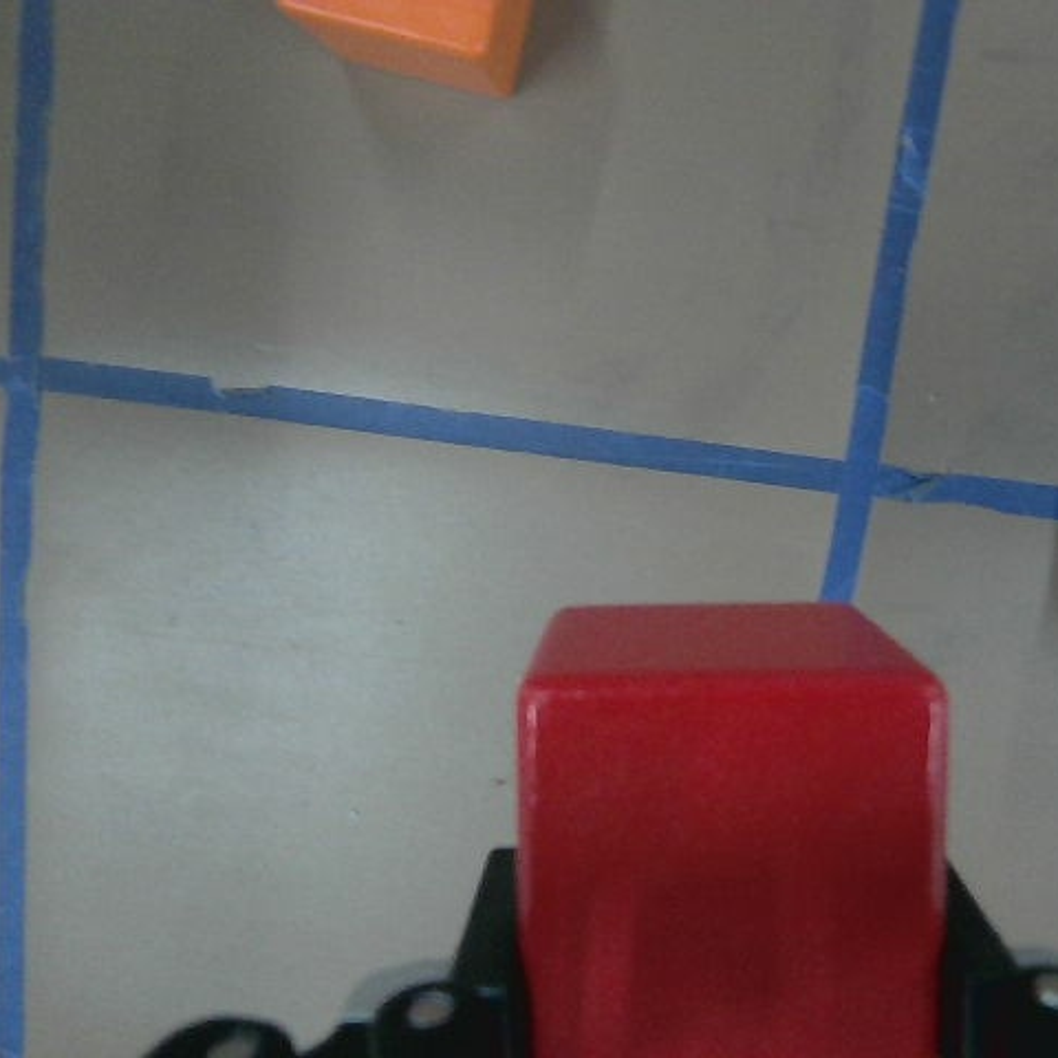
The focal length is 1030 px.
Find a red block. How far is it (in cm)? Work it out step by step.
Pixel: (730, 803)
Edges: (521, 830), (942, 830)
Apparent size = 942 - 521 = 421 px
Real size ≈ 4.8 cm
Distance = focal length · real size / apparent size = 1030 · 4.8 / 421 = 11.7 cm
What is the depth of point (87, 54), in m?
0.280
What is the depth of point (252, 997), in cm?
33.8
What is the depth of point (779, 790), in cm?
11.7
